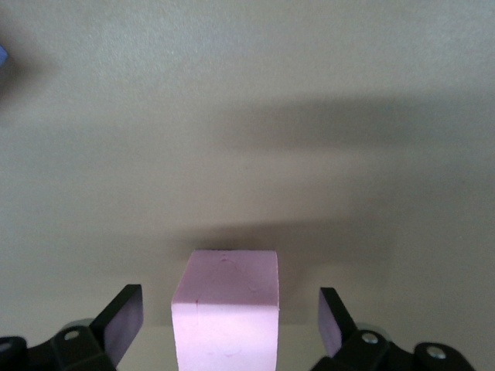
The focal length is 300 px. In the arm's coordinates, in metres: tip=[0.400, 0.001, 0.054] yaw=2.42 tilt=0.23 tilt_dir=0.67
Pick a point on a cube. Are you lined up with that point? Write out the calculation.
Cube: pixel (227, 309)
Going straight down, the gripper lands at: (239, 244)
Error right in the picture ≈ -0.004 m
Error up in the picture ≈ -0.011 m
Picture right, in the arm's axes = (cos(yaw), sin(yaw)) = (cos(2.42), sin(2.42)) = (-0.751, 0.661)
Picture up, in the arm's axes = (-sin(yaw), cos(yaw)) = (-0.661, -0.751)
Move = error right · picture right + error up · picture up = -0.004 · (-0.751, 0.661) + (-0.011) · (-0.661, -0.751) = (0.010, 0.006) m
Goal = tip + move = (0.400, 0.001) + (0.010, 0.006) = (0.410, 0.007) m
Distance to move = √(0.010² + 0.006²) = 0.012 m
Lined up (within 0.02 m)? 0.012 < 0.02, so yes
